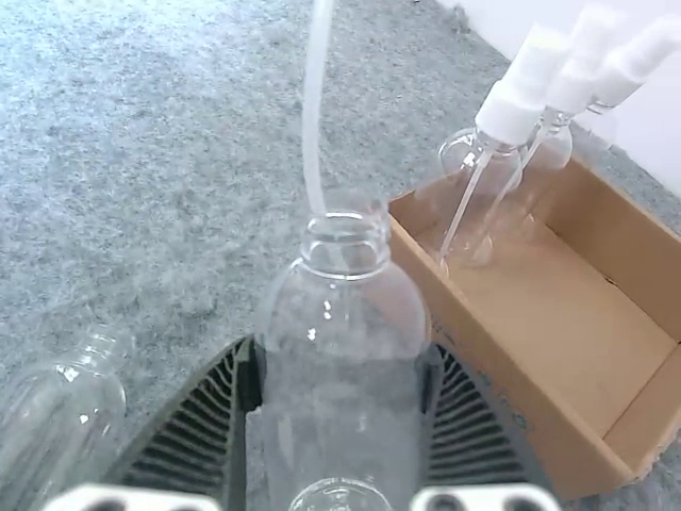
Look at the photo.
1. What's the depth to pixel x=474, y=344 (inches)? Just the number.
8.7
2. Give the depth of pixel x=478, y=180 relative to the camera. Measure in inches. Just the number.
8.6
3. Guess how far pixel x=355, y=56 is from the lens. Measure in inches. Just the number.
17.2
